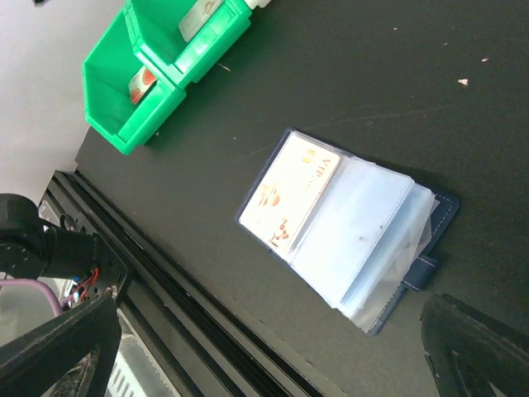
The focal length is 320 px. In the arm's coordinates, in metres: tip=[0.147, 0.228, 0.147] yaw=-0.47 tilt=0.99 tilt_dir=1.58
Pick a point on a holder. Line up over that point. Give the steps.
Holder: at (289, 203)
Spot straight below the gripper: (399, 320)
Offset right in the picture ~ -0.071 m
Offset up in the picture ~ 0.093 m
Picture right, in the arm's axes = (cos(yaw), sin(yaw)) = (cos(-0.47), sin(-0.47)) = (0.892, -0.453)
Picture up, in the arm's axes = (-sin(yaw), cos(yaw)) = (0.453, 0.892)
Move = offset right * picture right + offset up * picture up = -0.071 * (0.892, -0.453) + 0.093 * (0.453, 0.892) = (-0.021, 0.115) m
Target = tip + move = (0.147, 0.228) + (-0.021, 0.115) = (0.126, 0.343) m
Distance to move = sqrt((-0.021)**2 + 0.115**2) = 0.117 m
Lined up before the move (within 0.02 m)? 0.117 >= 0.02, so no
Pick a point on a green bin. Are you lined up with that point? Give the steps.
Green bin: at (141, 124)
Spot straight below the gripper: (399, 320)
Offset right in the picture ~ -0.272 m
Offset up in the picture ~ 0.239 m
Picture right, in the arm's axes = (cos(yaw), sin(yaw)) = (cos(-0.47), sin(-0.47)) = (0.892, -0.453)
Picture up, in the arm's axes = (-sin(yaw), cos(yaw)) = (0.453, 0.892)
Move = offset right * picture right + offset up * picture up = -0.272 * (0.892, -0.453) + 0.239 * (0.453, 0.892) = (-0.134, 0.336) m
Target = tip + move = (0.147, 0.228) + (-0.134, 0.336) = (0.013, 0.564) m
Distance to move = sqrt((-0.134)**2 + 0.336**2) = 0.362 m
Lined up (within 0.02 m)? 0.362 >= 0.02, so no
